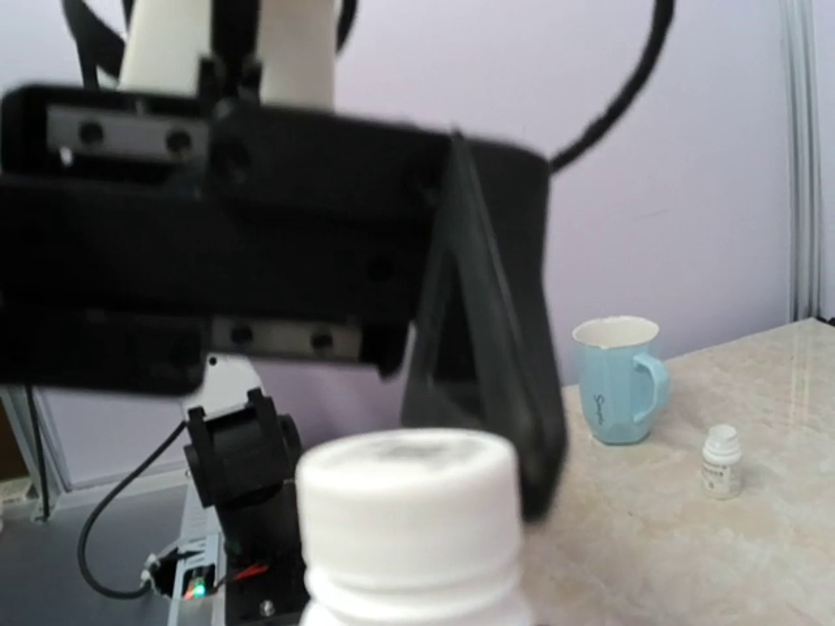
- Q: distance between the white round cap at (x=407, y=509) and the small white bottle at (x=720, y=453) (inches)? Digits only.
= 20.8
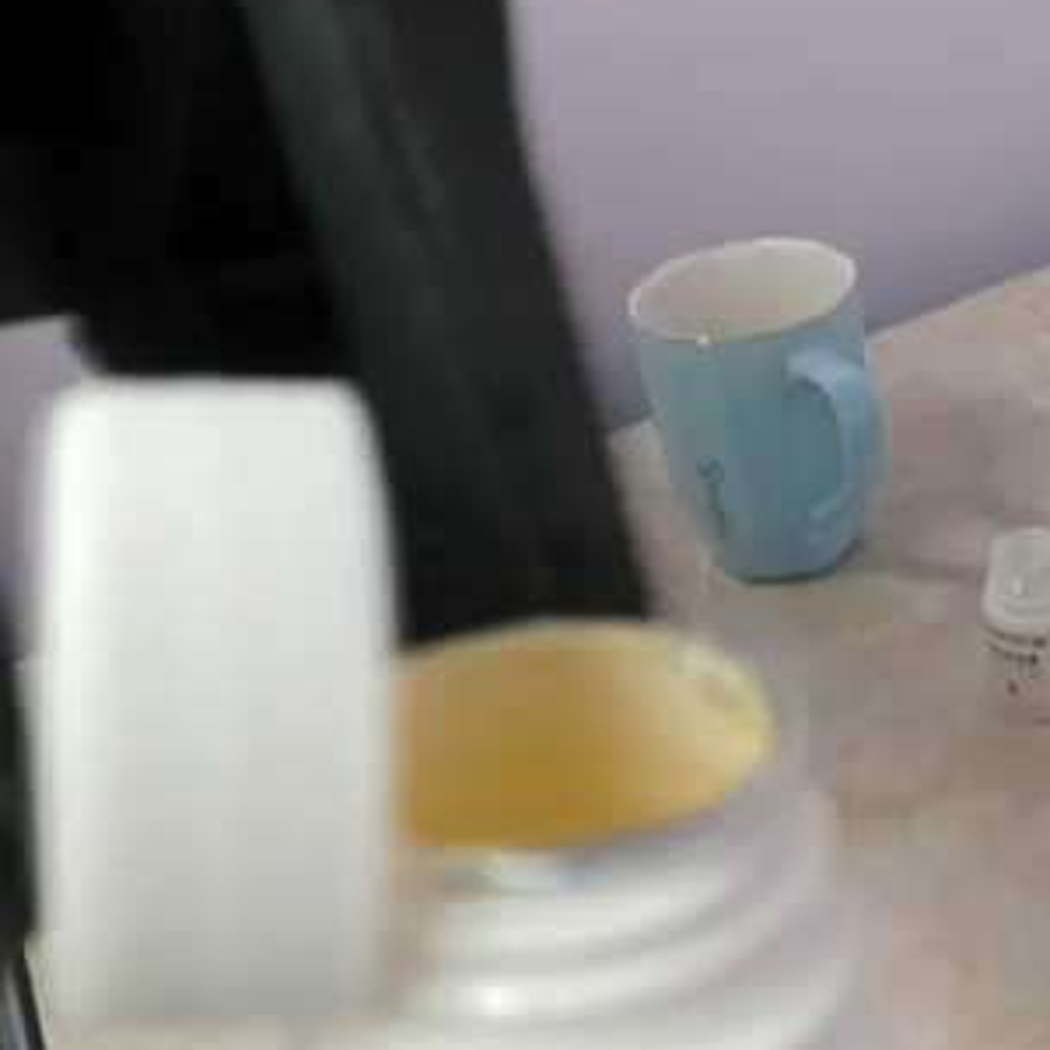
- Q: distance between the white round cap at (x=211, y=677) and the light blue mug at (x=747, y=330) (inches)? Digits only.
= 23.7
